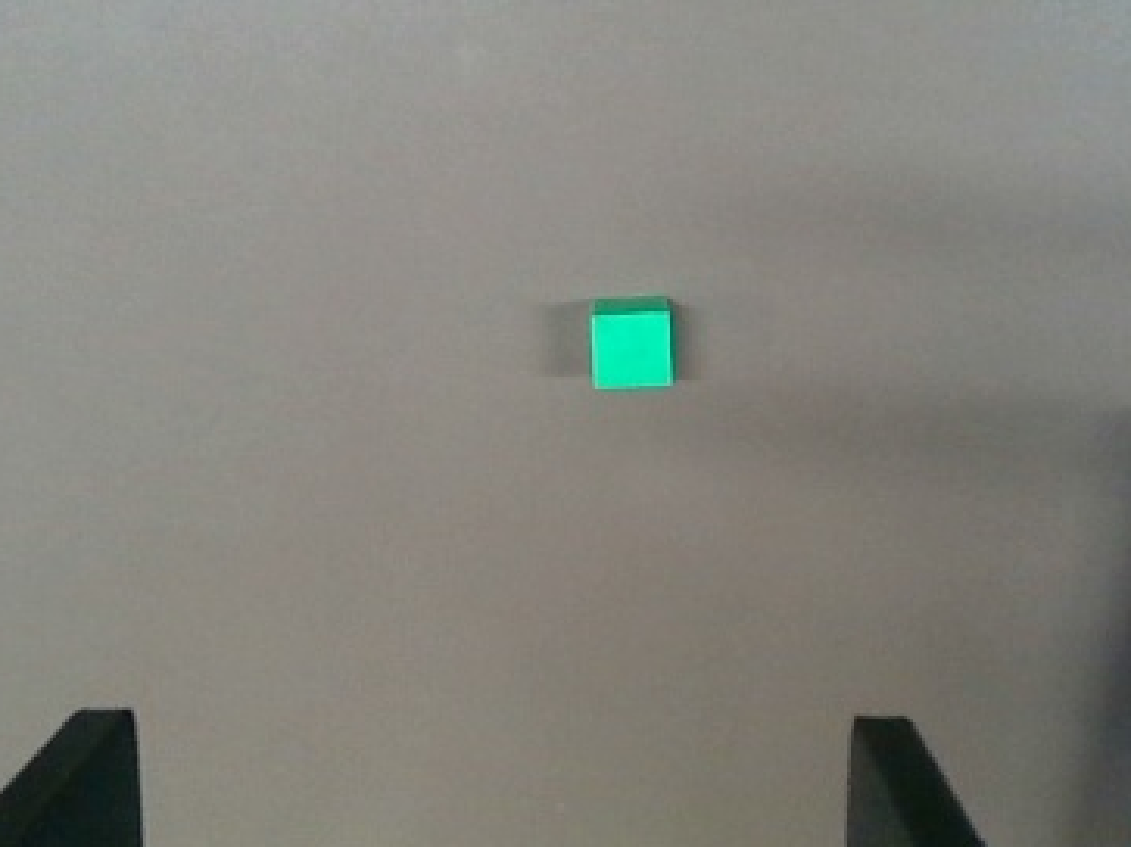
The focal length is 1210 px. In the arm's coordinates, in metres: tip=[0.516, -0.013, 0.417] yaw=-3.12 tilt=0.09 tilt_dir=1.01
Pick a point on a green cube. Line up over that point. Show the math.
Green cube: pixel (630, 344)
Where the gripper would land: (592, 342)
Gap right in the image ≈ 0.017 m
Gap up in the image ≈ 0.000 m
Image right, in the arm's axes = (cos(yaw), sin(yaw)) = (cos(-3.12), sin(-3.12)) = (-1.000, -0.022)
Image up, in the arm's axes = (-sin(yaw), cos(yaw)) = (0.022, -1.000)
Move = gap right * image right + gap up * image up = 0.017 * (-1.000, -0.022) + 0.000 * (0.022, -1.000) = (-0.017, 0.000) m
New position = tip + move = (0.516, -0.013) + (-0.017, 0.000) = (0.499, -0.013) m
Length of the move = sqrt((-0.017)^2 + 0.000^2) = 0.017 m
Lined up to begin with (within 0.02 m)? 0.017 < 0.02, so yes
